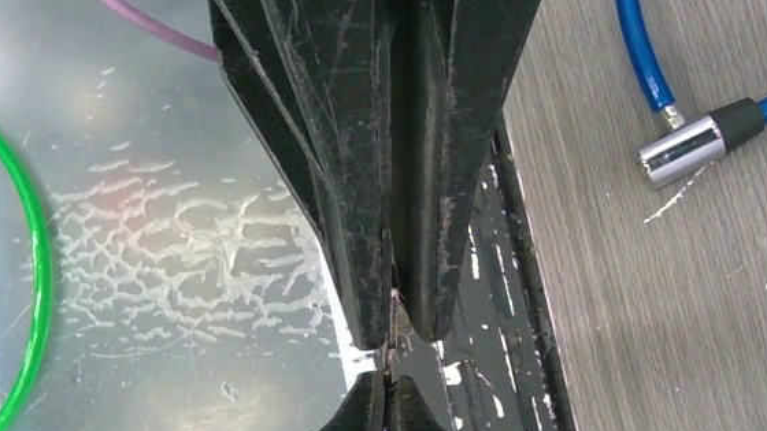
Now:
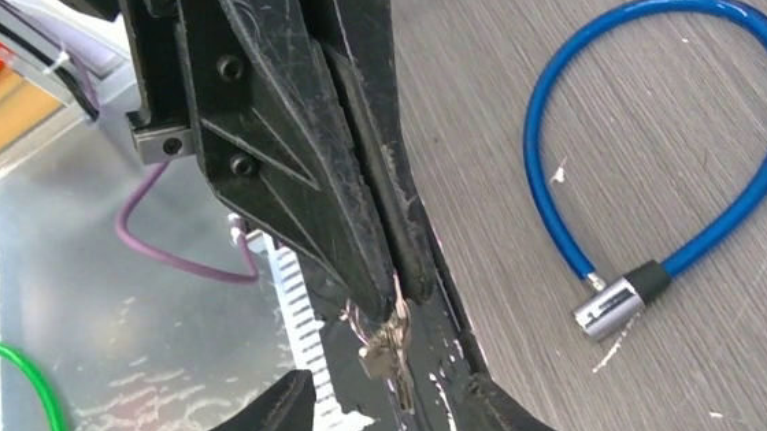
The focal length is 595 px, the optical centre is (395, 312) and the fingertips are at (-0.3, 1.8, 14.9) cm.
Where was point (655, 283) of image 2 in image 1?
[744, 128]
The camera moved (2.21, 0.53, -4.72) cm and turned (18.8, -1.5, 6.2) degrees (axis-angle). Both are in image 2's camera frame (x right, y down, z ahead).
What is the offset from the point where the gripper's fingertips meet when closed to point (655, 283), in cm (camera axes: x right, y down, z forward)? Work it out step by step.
In image 1: (744, 128)
Lens distortion: small
Corrected for the turn = (744, 128) rotated by (-18.8, 1.5, -6.2) degrees = (735, 292)
Disparity in x = 735 - 655 = 80 px
Pixels from centre = 735 - 395 = 340 px
Depth = (focal length * move right - pixels from centre * move ahead) / disparity = (595 * 2.21 - 340 * (-4.72)) / 80 = (1314.95 - (-1604.8)) / 80 = 2919.75 / 80 = 36.5 cm
Right of the camera = (x - centre x) * depth / focal length = (655 - 395) * 36.5 / 595 = 15.9 cm
Down from the camera = (y - centre y) * depth / focal length = (283 - 312) * 36.5 / 595 = -1.8 cm
Offset = (right, down, depth) - fingertips = (15.9, -1.8, 36.5) - (-0.3, 1.8, 14.9) = (16.2, -3.6, 21.6) cm
If I closed now, would that point be between the fingertips? no
